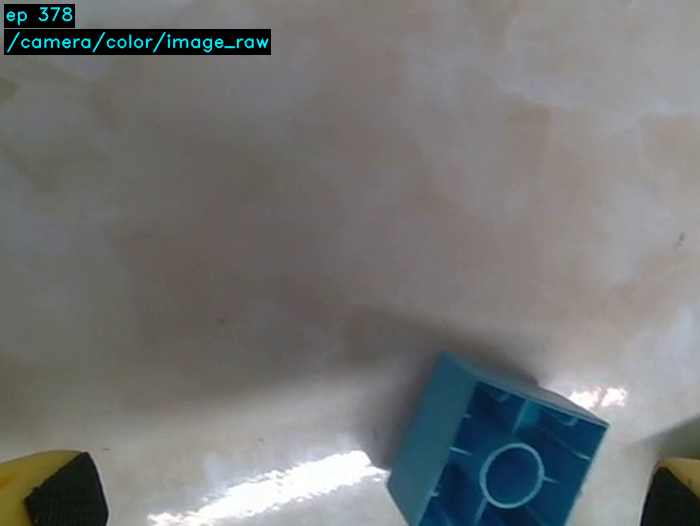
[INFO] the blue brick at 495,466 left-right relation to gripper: right
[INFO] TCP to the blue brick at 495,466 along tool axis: 29 millimetres
